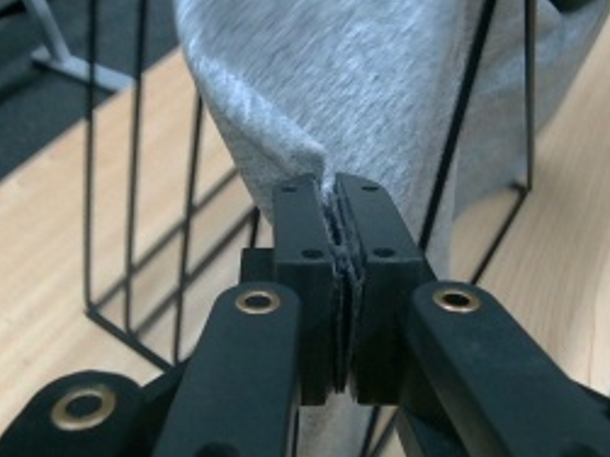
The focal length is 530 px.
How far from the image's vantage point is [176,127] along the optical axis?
1.218 ft

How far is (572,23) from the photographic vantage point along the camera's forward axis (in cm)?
21.3

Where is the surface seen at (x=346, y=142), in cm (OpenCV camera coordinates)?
(1.1, -2.4, 14.6)

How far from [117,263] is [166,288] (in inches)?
1.43

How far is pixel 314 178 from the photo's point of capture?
13.0 centimetres

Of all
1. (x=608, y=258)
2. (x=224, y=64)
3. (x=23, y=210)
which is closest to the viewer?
(x=224, y=64)

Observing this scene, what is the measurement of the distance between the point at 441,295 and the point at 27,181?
13.44 inches

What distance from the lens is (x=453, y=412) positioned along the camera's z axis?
0.213ft

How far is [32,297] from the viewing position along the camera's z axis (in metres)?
0.28

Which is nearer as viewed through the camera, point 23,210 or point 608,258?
point 608,258

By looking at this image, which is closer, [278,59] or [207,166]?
[278,59]

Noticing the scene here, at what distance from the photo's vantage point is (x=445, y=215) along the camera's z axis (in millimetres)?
187

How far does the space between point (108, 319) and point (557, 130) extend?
288 mm

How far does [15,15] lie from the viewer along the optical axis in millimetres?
1988

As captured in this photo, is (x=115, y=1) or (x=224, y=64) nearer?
(x=224, y=64)

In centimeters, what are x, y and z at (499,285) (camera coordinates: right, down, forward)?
(9.5, 2.8, 26.3)

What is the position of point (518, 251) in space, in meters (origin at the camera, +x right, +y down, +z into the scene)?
(0.110, 0.012, 0.275)

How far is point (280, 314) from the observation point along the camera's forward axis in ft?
0.24

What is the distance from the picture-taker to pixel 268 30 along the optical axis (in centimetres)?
14.6

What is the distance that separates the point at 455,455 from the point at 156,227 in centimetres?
26.0

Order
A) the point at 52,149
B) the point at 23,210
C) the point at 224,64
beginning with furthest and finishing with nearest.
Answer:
the point at 52,149 > the point at 23,210 > the point at 224,64

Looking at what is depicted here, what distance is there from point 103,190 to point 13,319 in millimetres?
98

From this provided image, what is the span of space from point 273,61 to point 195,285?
0.16m
